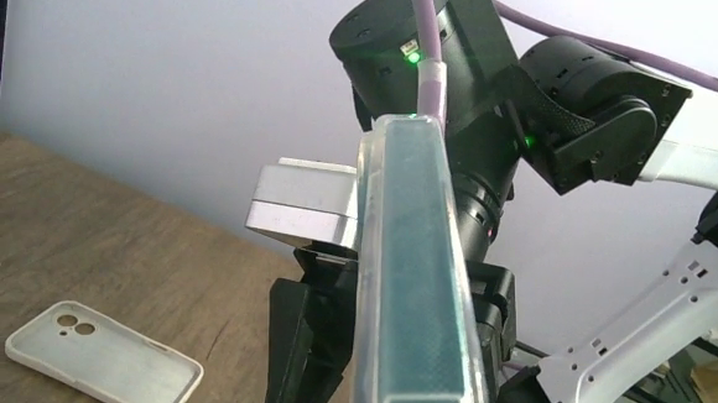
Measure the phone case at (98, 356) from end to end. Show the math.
True span ≈ 15.4 cm
Opposite edges: (27, 322), (187, 398)
Span in pixels = √((187 - 27)² + (398 - 322)²) = 177 px
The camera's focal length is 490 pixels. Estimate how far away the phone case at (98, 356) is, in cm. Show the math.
Distance from the camera = focal length · true span / span in pixels = 490 · 15.4 / 177 = 42.6 cm
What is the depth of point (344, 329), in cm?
23.6
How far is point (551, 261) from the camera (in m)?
0.76
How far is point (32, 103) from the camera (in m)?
0.68
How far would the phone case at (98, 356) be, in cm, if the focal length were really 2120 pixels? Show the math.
Distance from the camera = focal length · true span / span in pixels = 2120 · 15.4 / 177 = 184.5 cm
